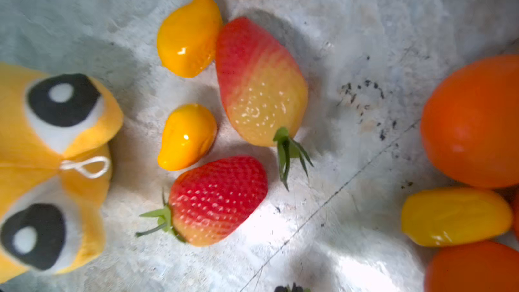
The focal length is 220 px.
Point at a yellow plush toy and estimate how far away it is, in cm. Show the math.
Pixel: (45, 123)
Endpoints: (45, 74), (45, 272)
Size in pixels = 272 − 74 = 198 px
True size ≈ 9.1 cm
Depth = focal length × true size / size in pixels = 220 × 9.1 / 198 = 10.1 cm
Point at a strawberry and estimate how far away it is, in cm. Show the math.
Pixel: (219, 191)
Endpoints: (177, 178), (231, 232)
Size in pixels = √((231 − 177)² + (232 − 178)²) = 76 px
True size ≈ 3.8 cm
Depth = focal length × true size / size in pixels = 220 × 3.8 / 76 = 11.0 cm
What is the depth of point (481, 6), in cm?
8.8
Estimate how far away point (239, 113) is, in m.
0.09
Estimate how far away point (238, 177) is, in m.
0.11
